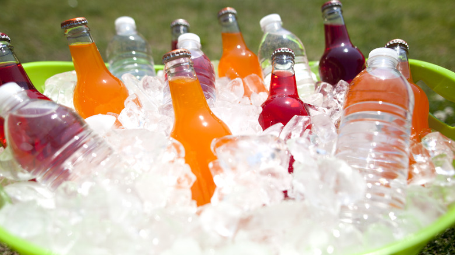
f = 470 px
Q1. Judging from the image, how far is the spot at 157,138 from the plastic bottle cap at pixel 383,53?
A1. 10.2 inches

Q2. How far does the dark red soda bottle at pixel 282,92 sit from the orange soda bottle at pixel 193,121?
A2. 4.9 inches

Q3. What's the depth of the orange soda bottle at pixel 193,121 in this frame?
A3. 18.9 inches

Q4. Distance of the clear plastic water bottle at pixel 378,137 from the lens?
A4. 18.3 inches

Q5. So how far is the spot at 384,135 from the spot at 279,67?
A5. 6.0 inches

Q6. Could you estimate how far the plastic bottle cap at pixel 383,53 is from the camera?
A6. 20.1 inches

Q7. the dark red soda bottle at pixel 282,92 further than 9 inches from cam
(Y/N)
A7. Y

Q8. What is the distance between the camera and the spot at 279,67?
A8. 22.0 inches

